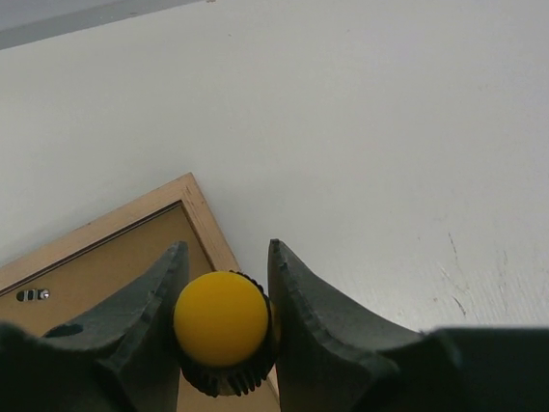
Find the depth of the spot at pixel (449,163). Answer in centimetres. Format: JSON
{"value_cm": 32.1}

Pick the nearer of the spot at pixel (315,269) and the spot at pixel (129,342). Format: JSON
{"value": "spot at pixel (129,342)"}

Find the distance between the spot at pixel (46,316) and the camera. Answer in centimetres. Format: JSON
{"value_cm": 27.3}

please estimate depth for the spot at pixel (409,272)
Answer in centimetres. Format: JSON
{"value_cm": 30.1}

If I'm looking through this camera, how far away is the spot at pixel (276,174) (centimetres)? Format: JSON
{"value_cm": 31.2}

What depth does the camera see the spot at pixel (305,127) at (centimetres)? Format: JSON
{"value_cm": 32.2}

